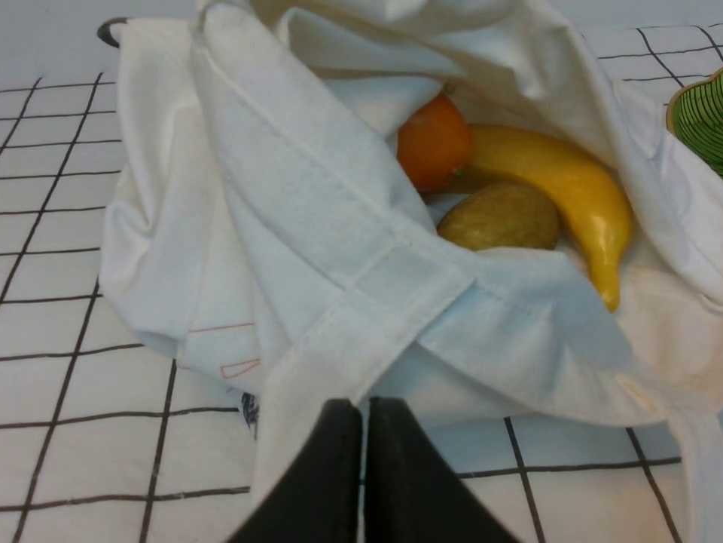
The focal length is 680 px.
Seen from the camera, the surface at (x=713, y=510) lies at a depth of 24.4 cm.
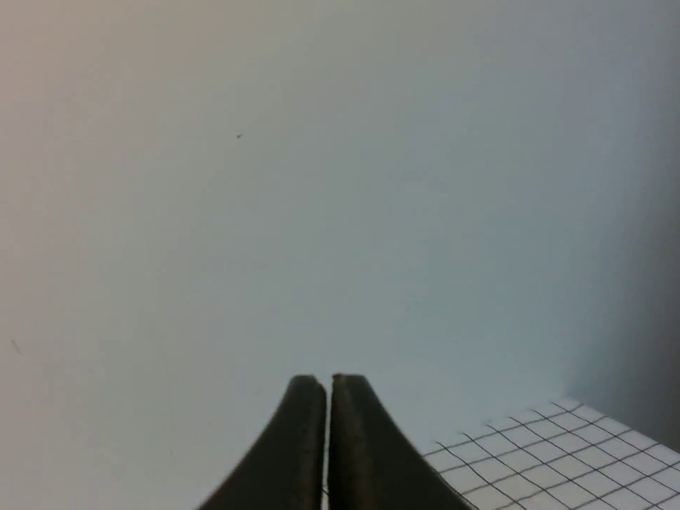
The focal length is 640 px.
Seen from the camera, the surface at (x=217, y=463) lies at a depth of 64.6 cm.
